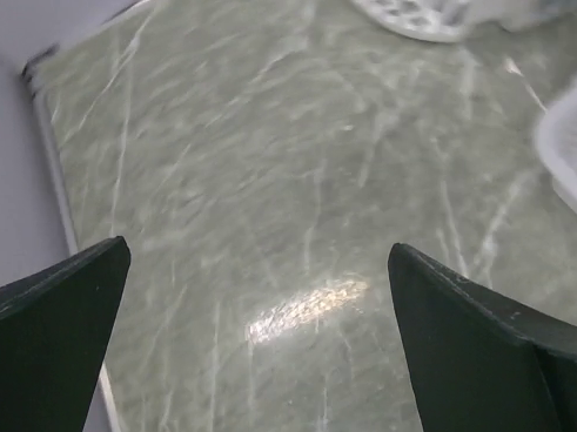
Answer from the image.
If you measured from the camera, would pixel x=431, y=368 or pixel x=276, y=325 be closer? Pixel x=431, y=368
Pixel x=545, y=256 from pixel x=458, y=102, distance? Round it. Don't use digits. Seventeen centimetres
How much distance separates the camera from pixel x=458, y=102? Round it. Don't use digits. Forty-seven centimetres
